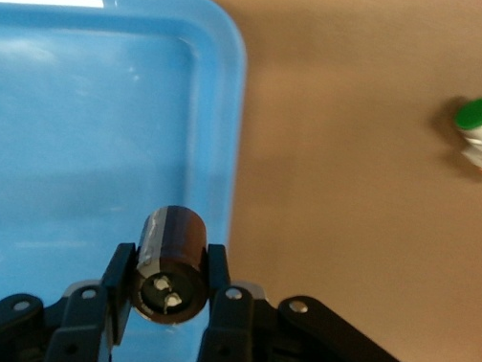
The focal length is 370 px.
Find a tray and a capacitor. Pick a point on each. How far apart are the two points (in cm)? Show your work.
Tray: pixel (57, 110), depth: about 22.8 cm
Capacitor: pixel (169, 278), depth: about 13.4 cm
Difference across the image: about 10.1 cm
Depth difference = 22.8 - 13.4 = 9.4 cm
Straight-line distance = sqrt(difference across the image^2 + depth difference^2) = sqrt(10.1^2 + 9.4^2) = 13.8 cm
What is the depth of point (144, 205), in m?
0.249
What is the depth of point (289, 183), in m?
0.251
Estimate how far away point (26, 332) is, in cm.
10.4
